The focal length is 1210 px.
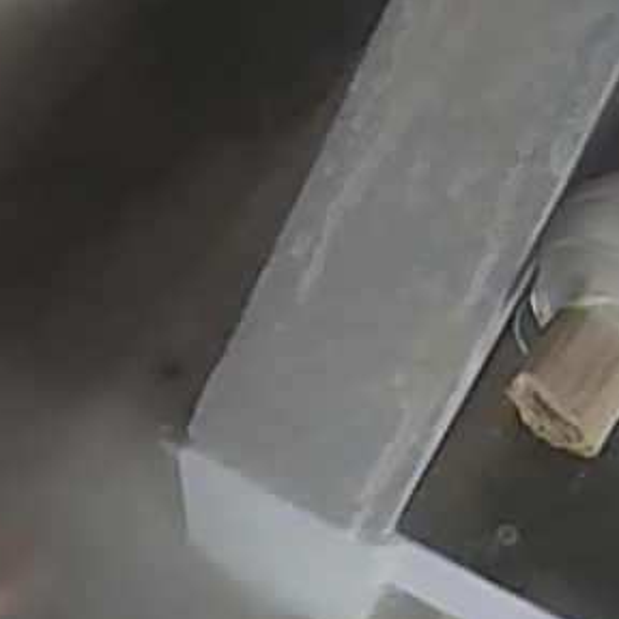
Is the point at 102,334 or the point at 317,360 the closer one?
the point at 317,360

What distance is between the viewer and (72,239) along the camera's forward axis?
718mm

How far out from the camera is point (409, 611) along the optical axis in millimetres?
538

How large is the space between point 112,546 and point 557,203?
0.235 m

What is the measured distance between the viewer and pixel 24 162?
0.687 metres

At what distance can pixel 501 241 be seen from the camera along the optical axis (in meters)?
0.429

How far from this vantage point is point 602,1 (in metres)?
0.429

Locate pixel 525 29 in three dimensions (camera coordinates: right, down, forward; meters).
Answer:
(0.075, -0.098, 0.436)

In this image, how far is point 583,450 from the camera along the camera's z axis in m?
0.426

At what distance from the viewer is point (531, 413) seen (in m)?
0.423

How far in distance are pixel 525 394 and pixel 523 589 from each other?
2.75 inches

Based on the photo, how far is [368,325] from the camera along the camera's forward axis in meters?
0.433

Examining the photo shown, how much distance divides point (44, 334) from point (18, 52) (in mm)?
156

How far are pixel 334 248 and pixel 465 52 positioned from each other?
0.083 meters

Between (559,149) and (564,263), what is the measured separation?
4.0 centimetres

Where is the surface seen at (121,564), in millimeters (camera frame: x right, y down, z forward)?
(-81, 109, 512)

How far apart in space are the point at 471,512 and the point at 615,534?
0.053 meters

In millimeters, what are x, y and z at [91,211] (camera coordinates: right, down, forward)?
(-131, -58, 727)

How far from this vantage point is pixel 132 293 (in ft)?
2.451

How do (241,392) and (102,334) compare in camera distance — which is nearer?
(241,392)

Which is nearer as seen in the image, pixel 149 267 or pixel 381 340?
pixel 381 340
